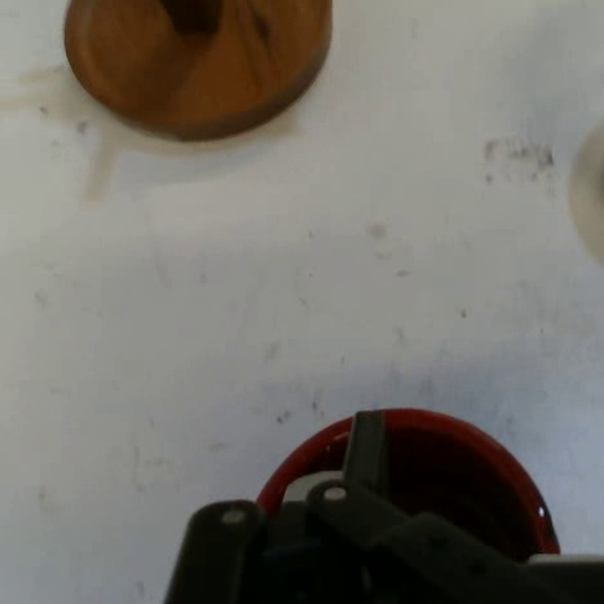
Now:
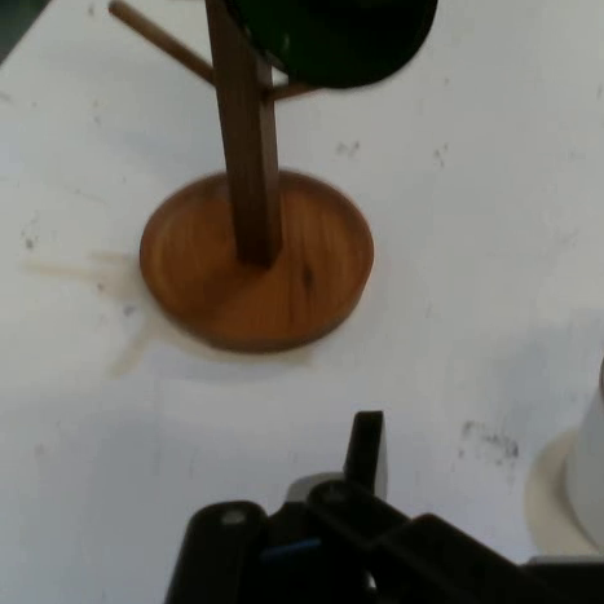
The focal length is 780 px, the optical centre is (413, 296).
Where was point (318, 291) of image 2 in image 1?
[279, 42]
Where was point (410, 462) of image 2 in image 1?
[435, 203]
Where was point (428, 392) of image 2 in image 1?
[436, 122]
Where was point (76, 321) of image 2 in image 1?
[31, 155]
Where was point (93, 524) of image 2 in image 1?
[122, 356]
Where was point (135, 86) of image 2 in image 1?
out of view
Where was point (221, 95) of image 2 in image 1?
out of view
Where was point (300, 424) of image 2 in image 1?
[305, 197]
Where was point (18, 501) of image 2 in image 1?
[38, 355]
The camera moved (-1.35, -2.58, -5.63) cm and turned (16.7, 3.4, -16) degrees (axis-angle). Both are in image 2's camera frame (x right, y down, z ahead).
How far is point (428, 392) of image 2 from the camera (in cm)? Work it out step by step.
Match in image 1: (436, 122)
Lens distortion: small
Corrected for the turn = (436, 122) rotated by (-16.7, -3.4, 16) degrees = (405, 356)
Shift in y = 356 − 392 = -36 px
Pixels from centre = 356 − 296 = 60 px
Depth = (focal length × move down − pixels from centre × move ahead) ÷ shift = (780 × (-2.58) − 60 × (-5.63)) ÷ (-36) = (-2012.4 − (-337.8)) ÷ (-36) = -1674.6 ÷ (-36) = 46.5 cm
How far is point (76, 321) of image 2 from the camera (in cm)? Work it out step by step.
Match in image 1: (31, 155)
Lens distortion: small
Corrected for the turn = (31, 155) rotated by (-16.7, -3.4, 16) degrees = (7, 274)
Shift in x = 7 − 76 = -69 px
Pixels from centre = 7 − 413 = -406 px
Depth = (focal length × move right − pixels from centre × move ahead) ÷ shift = (780 × (-1.35) − (-406) × (-5.63)) ÷ (-69) = (-1053 − 2285.78) ÷ (-69) = -3338.78 ÷ (-69) = 48.4 cm
